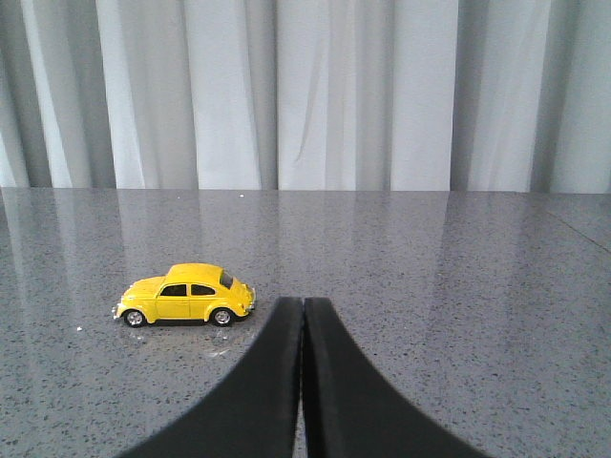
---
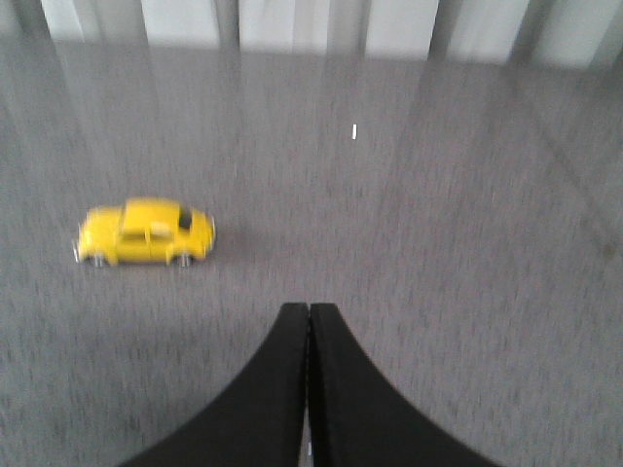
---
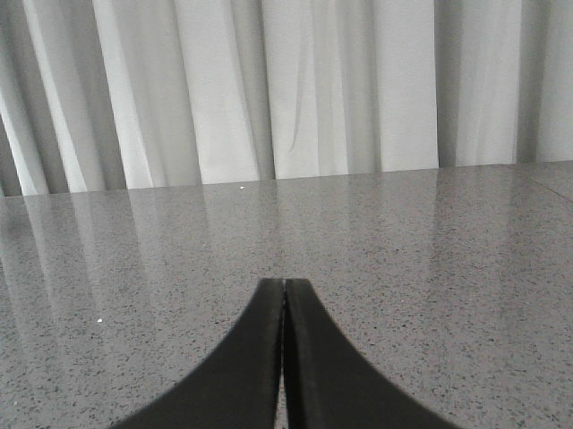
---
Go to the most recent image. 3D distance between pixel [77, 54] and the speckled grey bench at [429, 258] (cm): 62
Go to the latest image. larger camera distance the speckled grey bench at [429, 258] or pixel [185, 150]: pixel [185, 150]
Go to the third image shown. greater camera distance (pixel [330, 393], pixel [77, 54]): pixel [77, 54]
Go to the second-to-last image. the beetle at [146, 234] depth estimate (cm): 38
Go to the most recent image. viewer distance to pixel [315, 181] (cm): 73
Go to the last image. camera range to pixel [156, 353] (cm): 33
